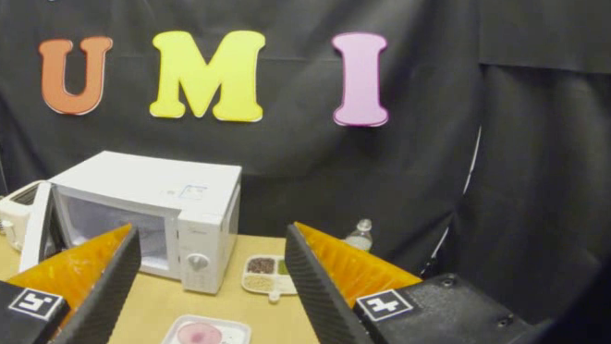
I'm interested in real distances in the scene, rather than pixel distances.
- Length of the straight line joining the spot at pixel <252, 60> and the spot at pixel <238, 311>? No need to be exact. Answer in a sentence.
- Measured in 3D, the distance from the spot at pixel <252, 60> to the spot at pixel <238, 311> is 0.76 m.
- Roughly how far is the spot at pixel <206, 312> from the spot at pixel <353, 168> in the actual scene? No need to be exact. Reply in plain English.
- Straight-line distance, the spot at pixel <206, 312> to the spot at pixel <353, 168>: 0.64 m.
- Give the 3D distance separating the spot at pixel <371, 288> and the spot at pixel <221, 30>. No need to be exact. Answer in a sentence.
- The actual distance between the spot at pixel <371, 288> and the spot at pixel <221, 30> is close to 0.88 m.
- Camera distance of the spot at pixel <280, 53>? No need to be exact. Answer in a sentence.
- Measured from the camera, the spot at pixel <280, 53> is 0.81 m away.
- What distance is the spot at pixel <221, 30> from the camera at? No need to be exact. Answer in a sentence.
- The estimated depth of the spot at pixel <221, 30> from the camera is 0.76 m.
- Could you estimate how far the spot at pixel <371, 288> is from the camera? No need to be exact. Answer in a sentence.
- Looking through the camera, the spot at pixel <371, 288> is about 0.10 m away.
